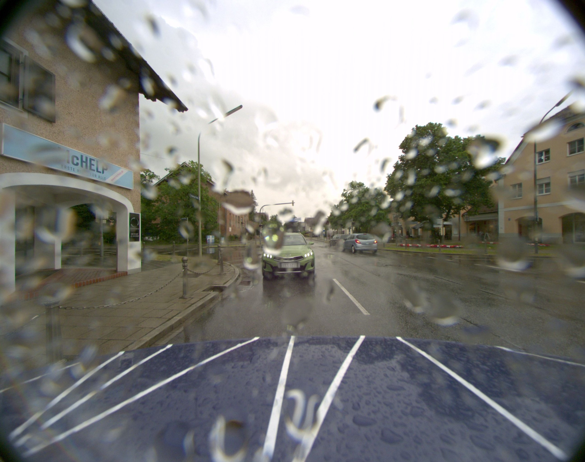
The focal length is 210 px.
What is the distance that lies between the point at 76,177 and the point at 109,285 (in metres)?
3.06

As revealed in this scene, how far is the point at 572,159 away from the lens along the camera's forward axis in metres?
18.1

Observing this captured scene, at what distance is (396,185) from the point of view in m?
23.5

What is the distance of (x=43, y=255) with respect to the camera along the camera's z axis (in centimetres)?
698

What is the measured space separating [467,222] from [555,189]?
1039 cm

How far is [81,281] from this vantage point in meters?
6.02

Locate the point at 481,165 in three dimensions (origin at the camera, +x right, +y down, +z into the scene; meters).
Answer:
(17.18, -6.16, 18.80)

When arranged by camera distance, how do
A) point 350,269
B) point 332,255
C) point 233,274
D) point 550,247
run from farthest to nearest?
point 550,247 > point 332,255 > point 350,269 > point 233,274

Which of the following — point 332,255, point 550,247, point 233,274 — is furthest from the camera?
point 550,247

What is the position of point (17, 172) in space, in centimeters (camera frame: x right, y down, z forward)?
(-557, -122, 414)

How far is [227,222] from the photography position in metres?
43.1

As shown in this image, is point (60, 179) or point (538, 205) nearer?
point (60, 179)

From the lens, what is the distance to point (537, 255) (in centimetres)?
1282

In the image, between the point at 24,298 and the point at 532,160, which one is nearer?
the point at 24,298

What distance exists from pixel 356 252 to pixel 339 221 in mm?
44621

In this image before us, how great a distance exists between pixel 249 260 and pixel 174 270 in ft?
14.1

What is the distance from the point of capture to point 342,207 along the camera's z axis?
60.2 metres

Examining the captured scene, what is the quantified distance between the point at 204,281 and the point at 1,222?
432cm

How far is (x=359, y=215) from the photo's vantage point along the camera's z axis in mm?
47167

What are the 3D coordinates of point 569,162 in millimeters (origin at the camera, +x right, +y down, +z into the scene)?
(24610, -6316, 18324)

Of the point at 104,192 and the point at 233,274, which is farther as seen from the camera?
the point at 233,274

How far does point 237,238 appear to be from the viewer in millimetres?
45993

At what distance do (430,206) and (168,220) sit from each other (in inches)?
1390
